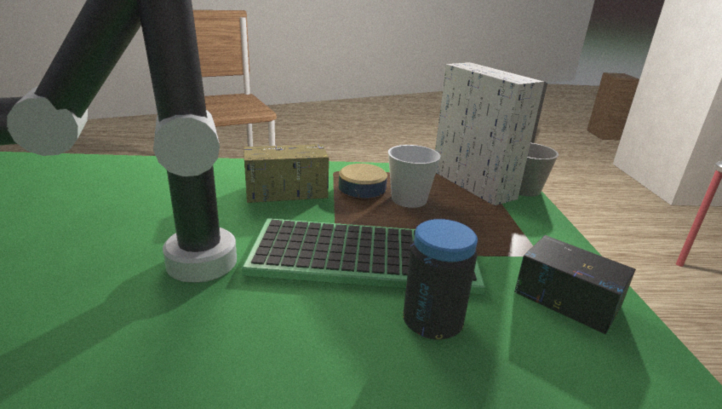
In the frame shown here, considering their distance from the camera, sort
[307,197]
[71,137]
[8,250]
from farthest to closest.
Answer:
[307,197], [8,250], [71,137]

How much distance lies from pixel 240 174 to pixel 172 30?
1.411 feet

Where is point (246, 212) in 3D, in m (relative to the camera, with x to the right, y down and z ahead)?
(-0.181, 0.013, 0.730)

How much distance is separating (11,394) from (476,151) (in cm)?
69.7

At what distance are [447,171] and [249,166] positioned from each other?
0.374 metres

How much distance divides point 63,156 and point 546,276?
2.902 ft

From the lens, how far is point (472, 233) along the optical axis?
47.2 centimetres

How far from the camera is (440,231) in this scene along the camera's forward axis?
1.553 ft

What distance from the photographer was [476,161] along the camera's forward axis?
811 mm

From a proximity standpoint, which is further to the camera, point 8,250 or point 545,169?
point 545,169

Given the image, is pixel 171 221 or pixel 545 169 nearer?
pixel 171 221

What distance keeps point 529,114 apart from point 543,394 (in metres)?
0.455

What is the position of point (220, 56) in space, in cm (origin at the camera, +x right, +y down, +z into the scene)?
(-67.3, -70.5, 220.8)

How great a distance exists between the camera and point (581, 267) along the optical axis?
1.757 feet

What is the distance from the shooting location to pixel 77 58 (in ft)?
1.550

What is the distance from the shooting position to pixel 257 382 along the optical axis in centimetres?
43.5

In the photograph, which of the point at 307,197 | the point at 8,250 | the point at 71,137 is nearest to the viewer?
the point at 71,137

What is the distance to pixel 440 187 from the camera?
33.66 inches

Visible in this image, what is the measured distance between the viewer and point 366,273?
0.576 metres

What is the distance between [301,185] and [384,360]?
1.232 ft

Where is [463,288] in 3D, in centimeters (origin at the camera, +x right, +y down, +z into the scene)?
(10.4, 8.5, 46.7)

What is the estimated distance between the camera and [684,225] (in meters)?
2.300

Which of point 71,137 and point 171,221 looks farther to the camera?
point 171,221
